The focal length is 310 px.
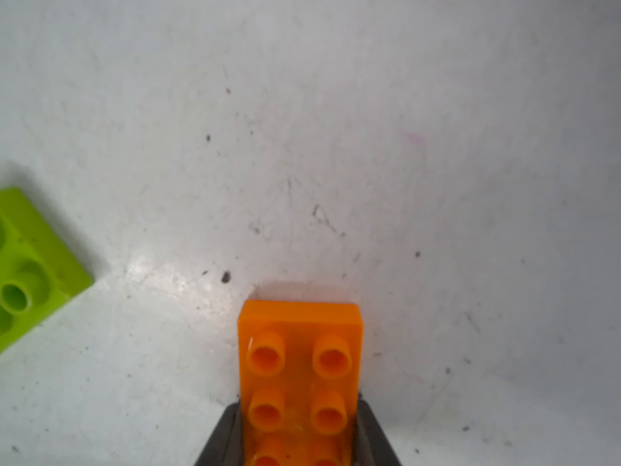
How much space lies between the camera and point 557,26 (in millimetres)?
71

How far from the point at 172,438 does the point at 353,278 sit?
80 mm

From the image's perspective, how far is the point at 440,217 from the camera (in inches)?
3.19

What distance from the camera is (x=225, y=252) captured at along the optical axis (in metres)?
0.085

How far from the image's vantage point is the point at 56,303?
0.080 m

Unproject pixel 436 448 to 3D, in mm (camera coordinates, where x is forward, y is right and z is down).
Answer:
(98, 40, 64)

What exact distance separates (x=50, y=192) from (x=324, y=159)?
0.074 metres

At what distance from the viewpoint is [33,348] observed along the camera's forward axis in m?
0.094

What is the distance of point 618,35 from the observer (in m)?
0.071

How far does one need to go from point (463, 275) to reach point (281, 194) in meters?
0.052

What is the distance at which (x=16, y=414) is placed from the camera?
101mm

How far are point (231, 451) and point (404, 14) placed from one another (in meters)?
0.101

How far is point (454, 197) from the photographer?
80 mm

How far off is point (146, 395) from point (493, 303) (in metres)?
0.108

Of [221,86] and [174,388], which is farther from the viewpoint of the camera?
[174,388]

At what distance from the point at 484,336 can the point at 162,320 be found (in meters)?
0.093

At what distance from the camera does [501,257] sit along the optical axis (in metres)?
0.083

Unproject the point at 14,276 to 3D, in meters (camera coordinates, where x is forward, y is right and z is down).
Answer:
(0.075, -0.074, 0.010)

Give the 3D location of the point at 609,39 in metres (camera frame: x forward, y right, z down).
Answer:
(0.071, 0.065, -0.039)

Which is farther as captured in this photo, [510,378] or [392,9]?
[510,378]
